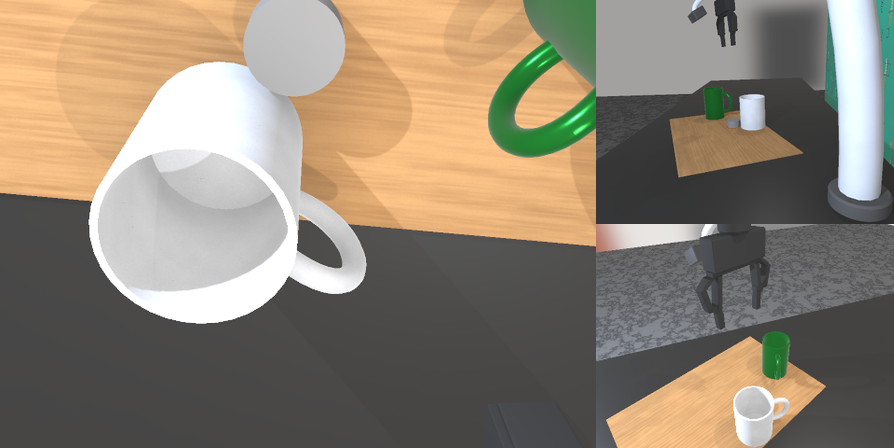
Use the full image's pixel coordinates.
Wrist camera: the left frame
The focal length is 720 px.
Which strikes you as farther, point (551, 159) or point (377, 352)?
point (377, 352)

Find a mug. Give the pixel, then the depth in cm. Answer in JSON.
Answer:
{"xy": [211, 205], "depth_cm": 34.2}

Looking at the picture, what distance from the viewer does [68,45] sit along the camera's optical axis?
31.1 cm

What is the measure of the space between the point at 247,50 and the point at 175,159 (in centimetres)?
6.8

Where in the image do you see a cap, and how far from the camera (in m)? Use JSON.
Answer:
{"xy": [295, 45], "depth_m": 0.289}

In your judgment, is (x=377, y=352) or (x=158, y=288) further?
(x=377, y=352)

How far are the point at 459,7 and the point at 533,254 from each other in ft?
0.426

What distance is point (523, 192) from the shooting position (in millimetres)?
339

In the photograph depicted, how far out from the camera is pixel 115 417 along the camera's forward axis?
16.44 inches

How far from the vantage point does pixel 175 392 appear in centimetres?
40.7

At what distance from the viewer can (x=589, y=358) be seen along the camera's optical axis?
38.7cm

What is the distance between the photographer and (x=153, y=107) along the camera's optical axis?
283mm

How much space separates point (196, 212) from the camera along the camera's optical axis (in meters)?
0.334

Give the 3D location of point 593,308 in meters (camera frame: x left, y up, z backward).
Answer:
(-0.150, -0.043, -0.372)

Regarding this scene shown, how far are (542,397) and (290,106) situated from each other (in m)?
0.219

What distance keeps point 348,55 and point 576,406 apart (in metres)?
0.237

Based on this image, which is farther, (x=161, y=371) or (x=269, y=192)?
(x=161, y=371)

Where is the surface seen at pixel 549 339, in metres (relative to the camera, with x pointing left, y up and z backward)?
(-0.132, -0.060, -0.382)

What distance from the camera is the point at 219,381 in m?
0.402
